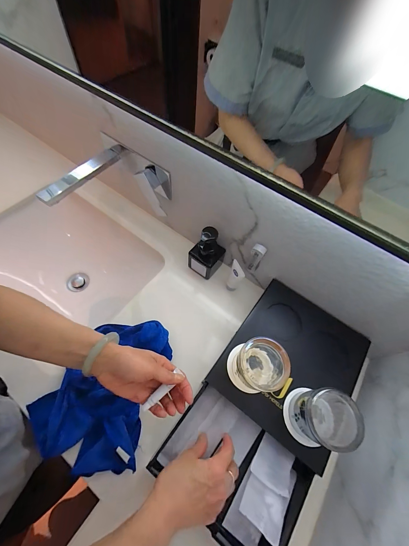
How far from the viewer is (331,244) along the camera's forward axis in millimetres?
372

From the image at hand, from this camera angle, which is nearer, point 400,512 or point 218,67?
point 400,512

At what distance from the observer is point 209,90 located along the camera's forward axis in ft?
1.813

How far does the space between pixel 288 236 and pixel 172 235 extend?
1.145 ft

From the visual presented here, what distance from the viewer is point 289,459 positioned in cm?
38.5

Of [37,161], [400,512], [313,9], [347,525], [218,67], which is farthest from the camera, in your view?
[37,161]

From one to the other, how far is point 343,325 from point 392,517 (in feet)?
0.901

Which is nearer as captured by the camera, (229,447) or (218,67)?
(229,447)

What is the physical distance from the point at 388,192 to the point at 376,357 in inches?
23.35

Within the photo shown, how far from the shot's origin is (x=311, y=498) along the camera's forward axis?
1.307ft

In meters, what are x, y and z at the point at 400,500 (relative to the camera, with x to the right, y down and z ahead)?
(0.246, 0.285, 0.289)

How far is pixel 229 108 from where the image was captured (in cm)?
59.4

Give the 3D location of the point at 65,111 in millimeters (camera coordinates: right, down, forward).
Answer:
(-399, -464, 661)

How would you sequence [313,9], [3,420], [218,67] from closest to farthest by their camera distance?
[3,420] → [313,9] → [218,67]

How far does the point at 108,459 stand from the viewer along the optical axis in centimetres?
38.0

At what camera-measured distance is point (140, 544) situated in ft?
0.848

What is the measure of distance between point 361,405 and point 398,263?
1.031ft

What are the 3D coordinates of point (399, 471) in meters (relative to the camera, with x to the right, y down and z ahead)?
(0.263, 0.268, 0.311)

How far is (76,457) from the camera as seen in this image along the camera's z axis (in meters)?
0.395

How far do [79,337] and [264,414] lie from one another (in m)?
0.326

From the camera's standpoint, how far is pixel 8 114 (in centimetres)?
81.3

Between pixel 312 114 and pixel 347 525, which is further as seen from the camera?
pixel 312 114

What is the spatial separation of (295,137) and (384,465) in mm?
728
